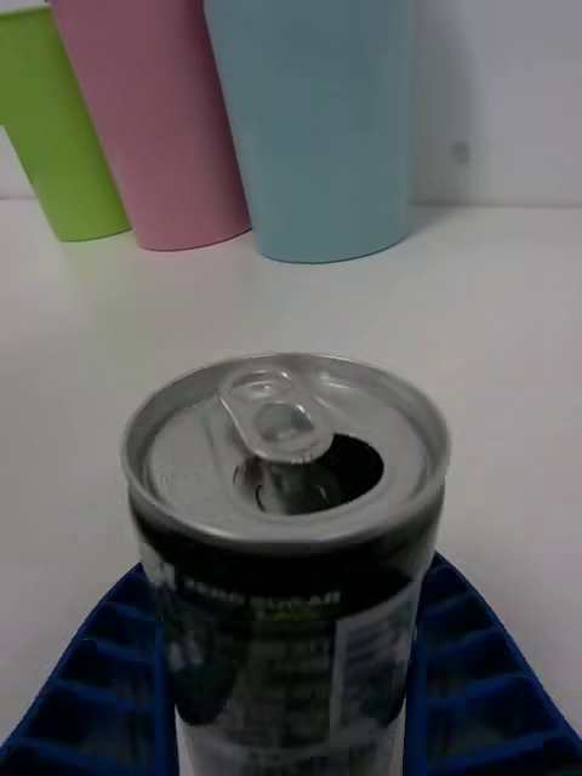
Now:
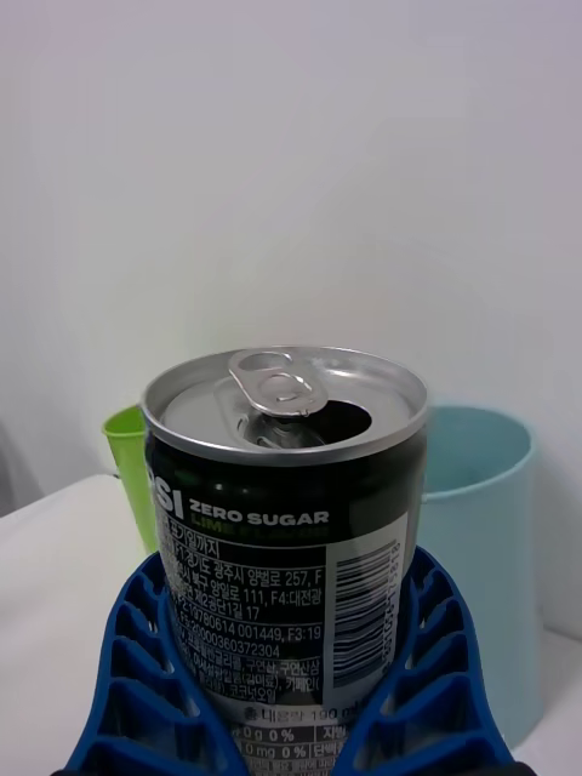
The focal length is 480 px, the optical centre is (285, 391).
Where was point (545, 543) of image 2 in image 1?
[424, 102]
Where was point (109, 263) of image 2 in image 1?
out of view
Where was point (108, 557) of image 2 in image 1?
[0, 235]
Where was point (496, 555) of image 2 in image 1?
[374, 9]
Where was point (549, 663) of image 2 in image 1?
[421, 217]
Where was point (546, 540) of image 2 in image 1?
[426, 97]
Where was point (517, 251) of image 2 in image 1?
out of view
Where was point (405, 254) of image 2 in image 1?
out of view
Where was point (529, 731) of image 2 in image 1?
[397, 240]
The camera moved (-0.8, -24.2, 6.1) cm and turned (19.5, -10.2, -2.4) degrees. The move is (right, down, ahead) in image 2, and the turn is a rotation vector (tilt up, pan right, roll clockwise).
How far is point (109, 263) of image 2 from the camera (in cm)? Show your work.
Same point in image 1: out of view, so can't triangulate
Depth by eye ≈ 74.3 cm
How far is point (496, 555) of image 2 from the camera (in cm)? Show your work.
Same point in image 1: (374, 9)
Lens distortion: too large to triangulate
Depth by eye ≈ 30.7 cm
